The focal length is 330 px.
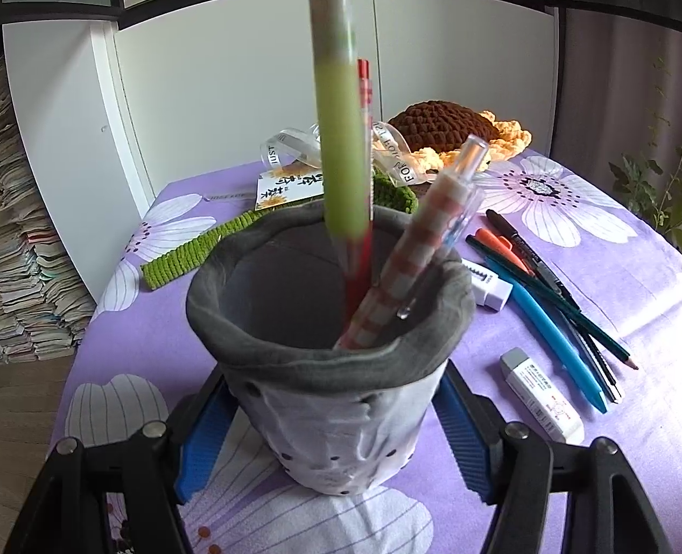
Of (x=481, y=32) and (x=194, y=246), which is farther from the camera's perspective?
(x=481, y=32)

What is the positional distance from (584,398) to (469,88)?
734 millimetres

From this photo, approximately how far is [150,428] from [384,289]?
7.3 centimetres

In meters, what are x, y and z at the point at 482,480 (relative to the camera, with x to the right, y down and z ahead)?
(0.035, 0.050, 0.065)

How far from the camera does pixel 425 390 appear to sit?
72 millimetres

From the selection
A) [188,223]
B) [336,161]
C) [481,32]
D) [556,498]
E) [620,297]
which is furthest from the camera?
[481,32]

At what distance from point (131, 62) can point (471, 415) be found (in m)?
0.729

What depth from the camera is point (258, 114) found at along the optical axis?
585mm

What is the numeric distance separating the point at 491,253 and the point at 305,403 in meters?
0.212

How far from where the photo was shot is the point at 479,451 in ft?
0.227

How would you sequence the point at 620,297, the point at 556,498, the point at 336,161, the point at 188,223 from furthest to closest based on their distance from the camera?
the point at 188,223 → the point at 620,297 → the point at 556,498 → the point at 336,161

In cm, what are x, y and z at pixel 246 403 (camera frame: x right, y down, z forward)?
(-2.3, 3.1, 7.4)

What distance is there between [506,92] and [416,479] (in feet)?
2.818

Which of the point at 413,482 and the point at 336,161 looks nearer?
the point at 336,161

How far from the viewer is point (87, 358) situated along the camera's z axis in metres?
0.181

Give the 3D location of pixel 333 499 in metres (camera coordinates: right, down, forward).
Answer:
(-0.003, 0.094, 0.117)

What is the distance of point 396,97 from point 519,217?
47.7cm

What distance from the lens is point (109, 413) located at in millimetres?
148

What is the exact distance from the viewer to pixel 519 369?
14.6cm

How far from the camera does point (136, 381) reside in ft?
0.547

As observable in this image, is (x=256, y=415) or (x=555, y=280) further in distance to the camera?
(x=555, y=280)

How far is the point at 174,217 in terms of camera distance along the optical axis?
0.341m

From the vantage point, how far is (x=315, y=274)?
10.7 centimetres
